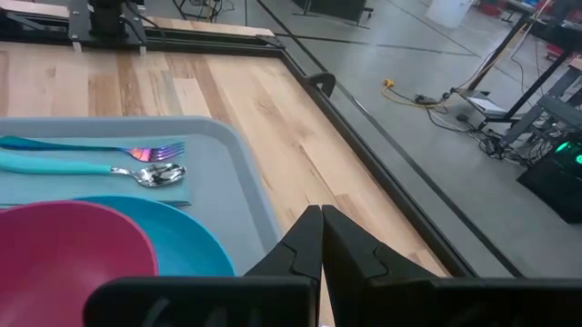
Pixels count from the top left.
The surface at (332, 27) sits 405.8 cm from the camera.
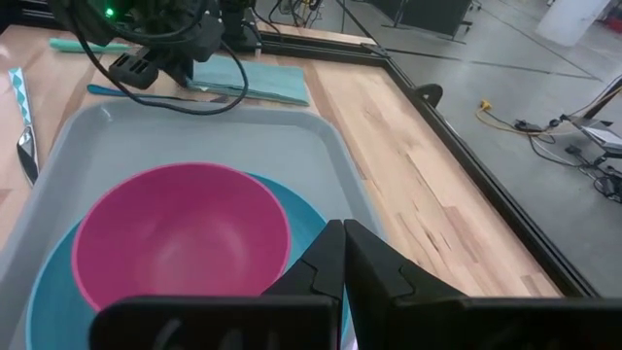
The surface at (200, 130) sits 44.5 cm from the camera.
